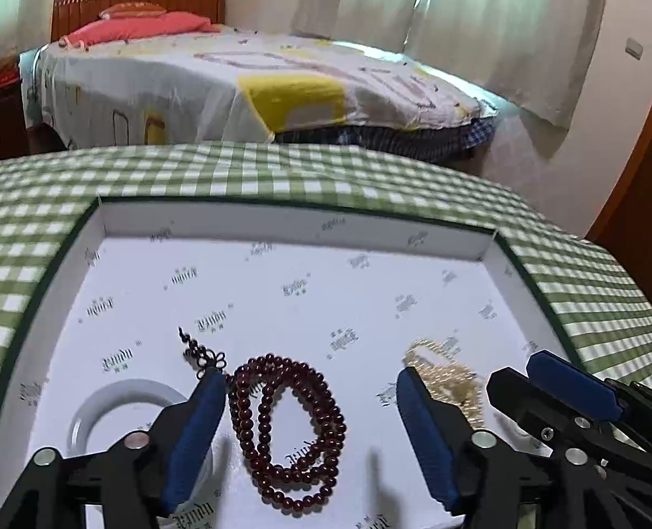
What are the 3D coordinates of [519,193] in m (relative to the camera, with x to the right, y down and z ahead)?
(0.968, -0.370, 1.457)

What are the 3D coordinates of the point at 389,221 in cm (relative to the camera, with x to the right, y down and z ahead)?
(4.8, -3.3, 25.0)

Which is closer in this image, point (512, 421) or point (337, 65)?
point (512, 421)

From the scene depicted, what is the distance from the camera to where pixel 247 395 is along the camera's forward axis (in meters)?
0.144

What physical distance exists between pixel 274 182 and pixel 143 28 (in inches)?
72.36

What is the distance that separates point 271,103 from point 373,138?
0.309 meters

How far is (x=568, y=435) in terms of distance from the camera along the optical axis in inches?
3.11

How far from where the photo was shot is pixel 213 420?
0.095 metres

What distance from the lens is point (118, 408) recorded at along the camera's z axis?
0.125 meters

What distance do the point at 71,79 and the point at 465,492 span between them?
1.310 meters

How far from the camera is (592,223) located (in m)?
1.254

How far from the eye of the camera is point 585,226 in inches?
50.68

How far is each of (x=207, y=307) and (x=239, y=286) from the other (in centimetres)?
2.6

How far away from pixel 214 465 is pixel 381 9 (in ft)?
6.221

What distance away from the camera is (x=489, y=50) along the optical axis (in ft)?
3.784

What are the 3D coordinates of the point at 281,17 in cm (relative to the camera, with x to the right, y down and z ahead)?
(-27.4, -166.4, 179.1)

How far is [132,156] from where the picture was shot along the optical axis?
0.315 m

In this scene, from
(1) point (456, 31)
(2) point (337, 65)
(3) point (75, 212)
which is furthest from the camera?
(1) point (456, 31)

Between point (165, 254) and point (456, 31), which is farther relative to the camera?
point (456, 31)

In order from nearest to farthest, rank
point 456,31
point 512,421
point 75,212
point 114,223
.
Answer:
1. point 512,421
2. point 114,223
3. point 75,212
4. point 456,31

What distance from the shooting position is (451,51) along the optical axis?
127.9 cm

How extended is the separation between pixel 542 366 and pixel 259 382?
144 millimetres

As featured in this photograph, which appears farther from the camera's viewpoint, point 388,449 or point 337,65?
point 337,65
